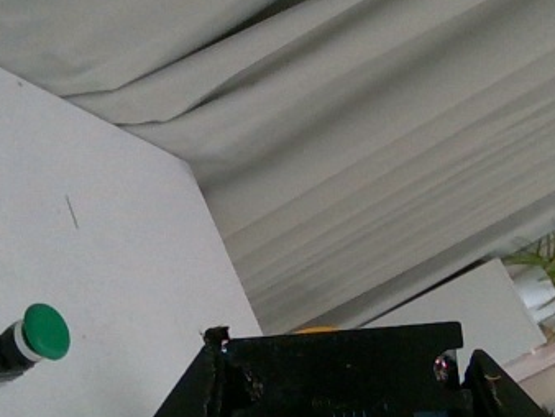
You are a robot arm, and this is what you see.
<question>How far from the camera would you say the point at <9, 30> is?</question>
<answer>In this image, the depth of the point at <9, 30> is roughly 0.607 meters.</answer>
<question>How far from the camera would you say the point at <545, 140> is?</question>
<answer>In this image, the depth of the point at <545, 140> is roughly 1.393 meters.</answer>
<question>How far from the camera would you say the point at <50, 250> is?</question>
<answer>In this image, the depth of the point at <50, 250> is roughly 0.589 meters.</answer>
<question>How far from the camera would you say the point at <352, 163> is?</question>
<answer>In this image, the depth of the point at <352, 163> is roughly 1.063 meters.</answer>
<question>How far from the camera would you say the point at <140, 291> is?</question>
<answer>In this image, the depth of the point at <140, 291> is roughly 0.709 meters.</answer>
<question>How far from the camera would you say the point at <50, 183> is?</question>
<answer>In this image, the depth of the point at <50, 183> is roughly 0.648 meters.</answer>
